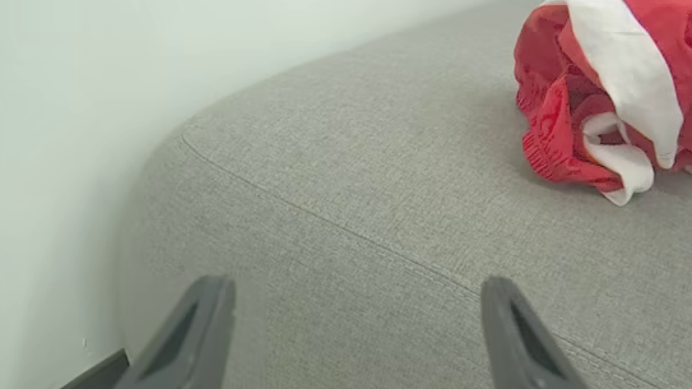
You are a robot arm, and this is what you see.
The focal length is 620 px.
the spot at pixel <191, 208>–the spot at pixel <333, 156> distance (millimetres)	102
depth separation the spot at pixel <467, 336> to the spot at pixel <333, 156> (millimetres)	78
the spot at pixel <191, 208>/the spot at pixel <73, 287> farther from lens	spot at pixel <73, 287>
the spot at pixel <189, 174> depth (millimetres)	428
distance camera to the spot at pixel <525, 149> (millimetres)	413
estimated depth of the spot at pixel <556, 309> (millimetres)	341
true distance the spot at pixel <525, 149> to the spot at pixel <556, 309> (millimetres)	118
